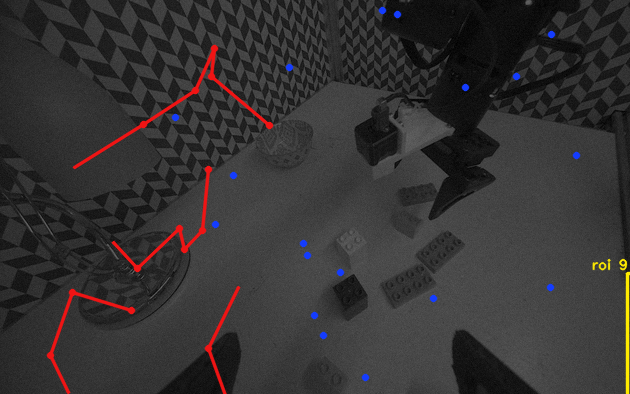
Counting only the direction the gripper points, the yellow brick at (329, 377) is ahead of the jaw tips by seven centimetres.
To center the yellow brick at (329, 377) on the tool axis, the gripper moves zero centimetres to the left and sixteen centimetres down.
